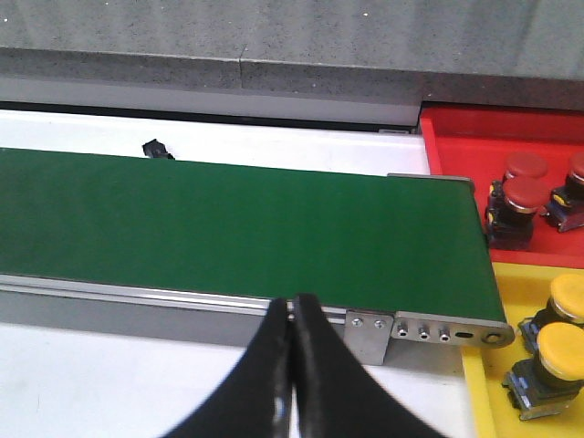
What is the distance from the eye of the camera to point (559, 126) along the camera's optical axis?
54.9 cm

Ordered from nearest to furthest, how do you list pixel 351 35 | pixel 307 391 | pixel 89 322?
pixel 307 391 < pixel 89 322 < pixel 351 35

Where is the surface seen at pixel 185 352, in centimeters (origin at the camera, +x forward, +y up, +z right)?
(36.6, -11.7, -8.4)

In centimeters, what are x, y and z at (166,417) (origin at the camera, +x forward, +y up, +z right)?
(33.1, -15.2, -9.0)

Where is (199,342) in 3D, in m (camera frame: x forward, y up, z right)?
(0.372, -0.111, -0.074)

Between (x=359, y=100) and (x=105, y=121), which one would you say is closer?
(x=359, y=100)

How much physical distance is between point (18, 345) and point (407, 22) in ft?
1.91

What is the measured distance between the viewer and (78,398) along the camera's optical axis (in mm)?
341

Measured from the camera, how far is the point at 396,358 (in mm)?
363

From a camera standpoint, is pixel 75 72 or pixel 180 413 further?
pixel 75 72

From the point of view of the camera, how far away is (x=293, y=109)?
1.933ft

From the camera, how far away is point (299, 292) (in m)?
0.33

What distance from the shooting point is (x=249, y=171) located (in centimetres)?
42.3

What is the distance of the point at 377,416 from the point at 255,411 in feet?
0.06

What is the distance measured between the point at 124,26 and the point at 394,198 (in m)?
0.44

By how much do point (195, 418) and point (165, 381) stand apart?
313 mm

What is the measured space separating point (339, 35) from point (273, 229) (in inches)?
13.10

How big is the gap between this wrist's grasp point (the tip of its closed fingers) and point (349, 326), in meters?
0.22

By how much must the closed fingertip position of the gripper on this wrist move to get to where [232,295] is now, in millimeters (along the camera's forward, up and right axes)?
(206, -30, -44)

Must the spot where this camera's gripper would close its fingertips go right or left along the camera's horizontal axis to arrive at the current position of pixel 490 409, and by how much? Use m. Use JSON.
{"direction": "right", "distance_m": 0.133}

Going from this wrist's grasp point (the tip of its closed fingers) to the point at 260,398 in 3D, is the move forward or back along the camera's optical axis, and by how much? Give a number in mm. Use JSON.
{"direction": "back", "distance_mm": 46}

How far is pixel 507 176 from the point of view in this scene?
0.42 metres

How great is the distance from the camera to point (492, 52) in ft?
1.80

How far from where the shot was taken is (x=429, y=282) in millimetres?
332

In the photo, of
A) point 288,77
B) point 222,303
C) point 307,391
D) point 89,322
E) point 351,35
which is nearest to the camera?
point 307,391

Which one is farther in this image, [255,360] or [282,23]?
[282,23]
